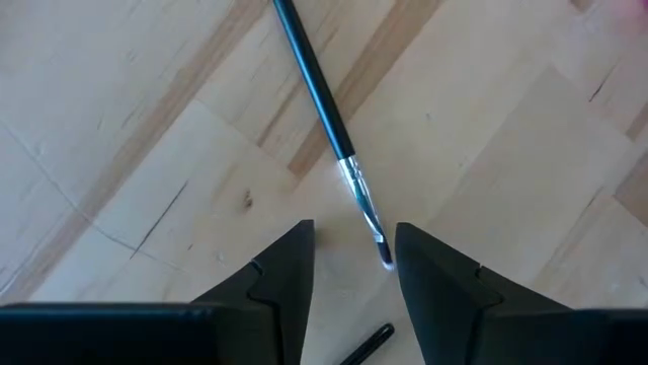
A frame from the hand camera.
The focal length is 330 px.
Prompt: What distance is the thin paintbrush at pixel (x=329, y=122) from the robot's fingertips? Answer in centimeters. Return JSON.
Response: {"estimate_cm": 4.0}

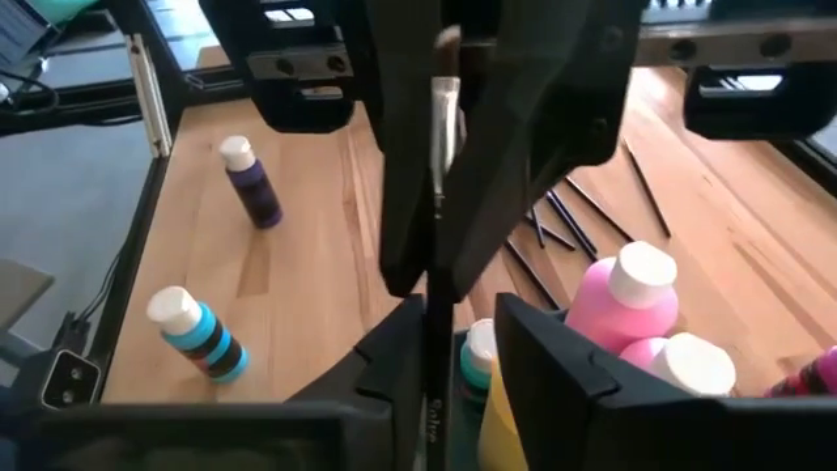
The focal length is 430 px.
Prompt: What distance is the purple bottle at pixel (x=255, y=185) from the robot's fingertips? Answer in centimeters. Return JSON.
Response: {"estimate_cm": 35.6}

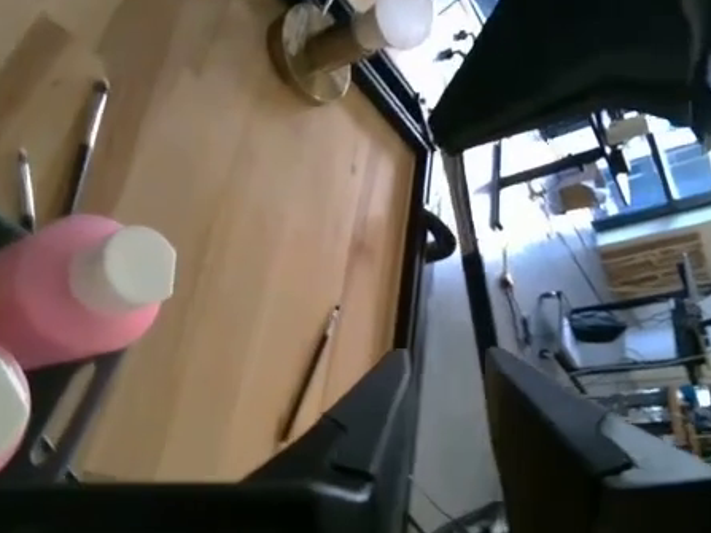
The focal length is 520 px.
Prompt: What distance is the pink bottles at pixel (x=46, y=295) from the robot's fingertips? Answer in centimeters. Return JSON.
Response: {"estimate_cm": 13.7}

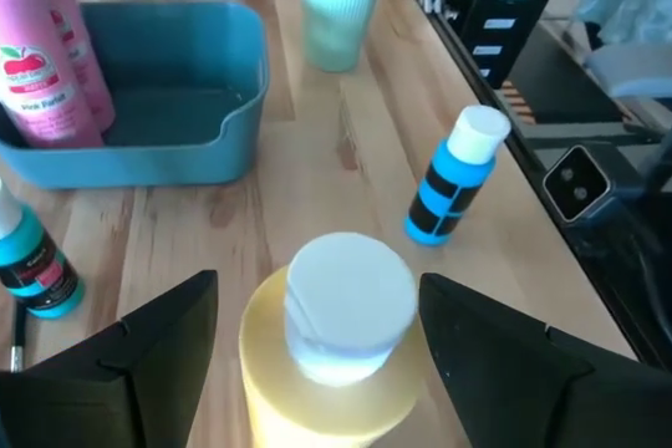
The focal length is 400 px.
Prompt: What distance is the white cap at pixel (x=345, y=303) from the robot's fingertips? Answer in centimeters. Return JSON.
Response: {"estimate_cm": 3.2}

